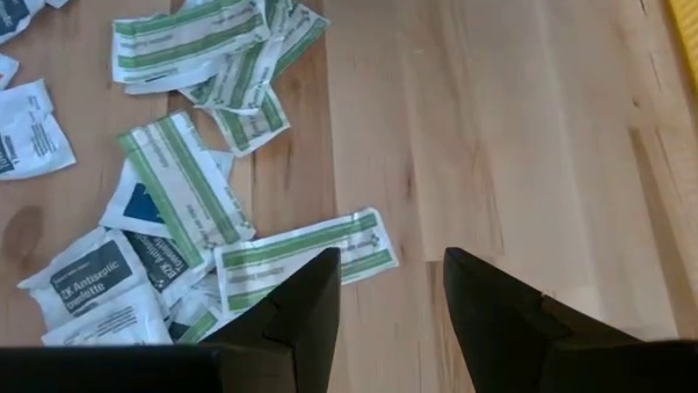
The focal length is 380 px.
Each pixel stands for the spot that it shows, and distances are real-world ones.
The straight-line distance between point (630, 81) and point (513, 33) is 8.0 centimeters.
From the lens, point (451, 371) is about 18.4 centimeters away.
Judging by eye, point (513, 33) is 23.0 centimeters from the camera.
From the lens, point (642, 278) is about 20.0 centimeters away.
Straight-line distance, point (111, 48) to point (346, 22): 13.2 centimeters.
The distance from the camera to point (111, 48) is 21.1 centimeters.
From the lens, point (630, 81) is about 22.7 centimeters away.
The 3D distance between point (642, 278) and point (451, 371) comes to 12.0 centimeters.
